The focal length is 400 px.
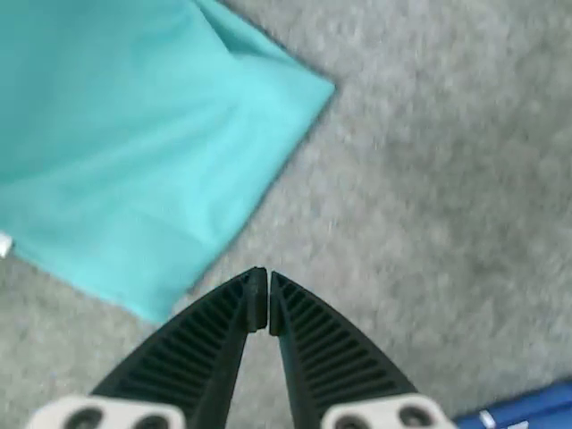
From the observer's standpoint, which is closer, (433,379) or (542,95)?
(542,95)

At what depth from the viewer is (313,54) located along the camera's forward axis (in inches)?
7.69

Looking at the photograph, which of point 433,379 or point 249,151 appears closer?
point 249,151

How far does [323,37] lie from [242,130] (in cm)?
5.9

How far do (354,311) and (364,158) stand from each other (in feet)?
0.300

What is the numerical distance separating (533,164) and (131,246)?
219 millimetres

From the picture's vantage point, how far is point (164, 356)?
0.091 meters

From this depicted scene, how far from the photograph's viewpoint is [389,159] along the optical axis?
0.212 metres

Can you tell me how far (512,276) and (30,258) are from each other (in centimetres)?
27.2

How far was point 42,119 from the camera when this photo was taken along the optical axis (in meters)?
0.197

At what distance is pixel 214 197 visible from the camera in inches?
8.47

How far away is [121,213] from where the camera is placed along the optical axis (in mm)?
216

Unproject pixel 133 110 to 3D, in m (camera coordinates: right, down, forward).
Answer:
(-0.073, -0.050, 0.200)

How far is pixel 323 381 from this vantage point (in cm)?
8.6

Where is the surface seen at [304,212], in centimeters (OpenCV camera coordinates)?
(1.2, 0.1, 22.0)

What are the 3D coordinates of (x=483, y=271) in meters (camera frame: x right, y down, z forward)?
(0.115, 0.035, 0.235)

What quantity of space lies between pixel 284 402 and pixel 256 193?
139mm

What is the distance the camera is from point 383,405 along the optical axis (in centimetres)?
7.5

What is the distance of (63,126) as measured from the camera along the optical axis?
7.88 inches

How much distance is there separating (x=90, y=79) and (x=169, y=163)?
5.3cm
